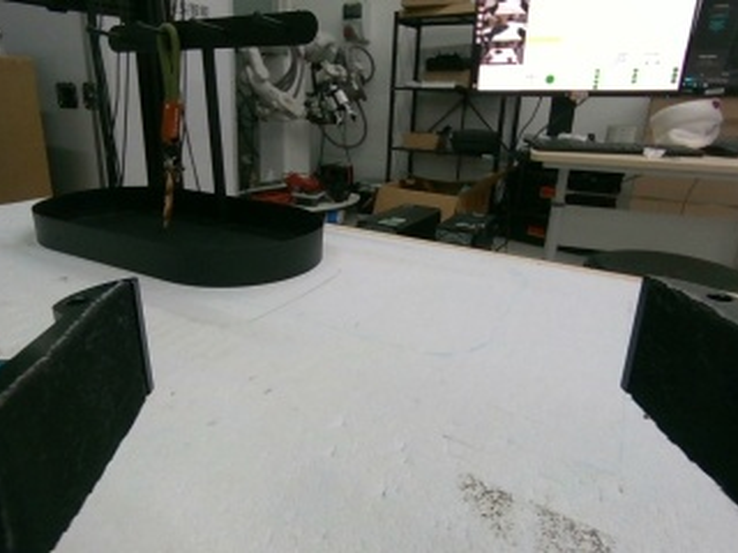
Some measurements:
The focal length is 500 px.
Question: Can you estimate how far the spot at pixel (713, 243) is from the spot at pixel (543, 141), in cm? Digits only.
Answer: 69.9

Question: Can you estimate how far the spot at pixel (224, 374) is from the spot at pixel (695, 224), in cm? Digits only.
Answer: 187.2

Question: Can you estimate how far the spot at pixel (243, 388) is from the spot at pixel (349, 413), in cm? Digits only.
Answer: 5.4

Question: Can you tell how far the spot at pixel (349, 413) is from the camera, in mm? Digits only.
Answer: 224

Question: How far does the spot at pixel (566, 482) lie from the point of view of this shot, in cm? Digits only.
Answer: 19.3

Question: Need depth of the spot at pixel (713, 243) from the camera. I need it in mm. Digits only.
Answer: 1718

